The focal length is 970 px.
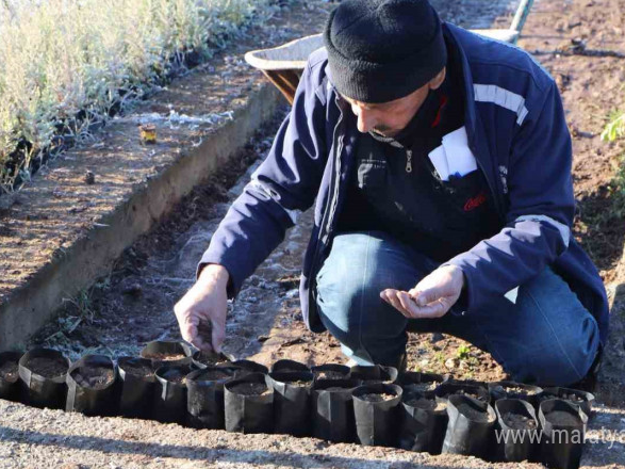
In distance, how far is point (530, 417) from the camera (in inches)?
107

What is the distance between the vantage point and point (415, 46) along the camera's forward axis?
257cm

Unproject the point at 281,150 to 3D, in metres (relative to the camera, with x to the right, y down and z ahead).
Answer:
(-0.10, -0.27, 3.12)

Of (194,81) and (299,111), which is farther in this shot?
(194,81)

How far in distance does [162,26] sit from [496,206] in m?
3.71

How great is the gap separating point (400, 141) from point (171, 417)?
3.55 feet

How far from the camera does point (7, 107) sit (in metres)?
4.54

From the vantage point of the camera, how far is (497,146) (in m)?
2.89

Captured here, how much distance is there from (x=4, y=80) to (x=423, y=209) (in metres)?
2.84

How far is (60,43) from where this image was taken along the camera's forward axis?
5.40 metres

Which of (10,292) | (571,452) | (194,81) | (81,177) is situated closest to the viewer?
(571,452)

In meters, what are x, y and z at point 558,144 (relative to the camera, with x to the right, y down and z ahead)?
(0.73, -0.27, 2.88)

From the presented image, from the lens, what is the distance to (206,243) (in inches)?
182

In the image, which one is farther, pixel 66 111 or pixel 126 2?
pixel 126 2

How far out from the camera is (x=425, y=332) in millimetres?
3272

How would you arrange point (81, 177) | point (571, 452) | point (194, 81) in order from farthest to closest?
1. point (194, 81)
2. point (81, 177)
3. point (571, 452)

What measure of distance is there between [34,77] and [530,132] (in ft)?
10.2

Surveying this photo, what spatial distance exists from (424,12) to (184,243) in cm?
231

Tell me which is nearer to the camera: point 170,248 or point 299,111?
point 299,111

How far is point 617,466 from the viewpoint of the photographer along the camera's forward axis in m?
2.58

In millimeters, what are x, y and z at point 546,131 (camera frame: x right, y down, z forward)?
(687, -301, 2849)

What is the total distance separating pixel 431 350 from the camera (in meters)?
3.69

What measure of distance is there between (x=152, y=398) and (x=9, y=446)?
1.49ft
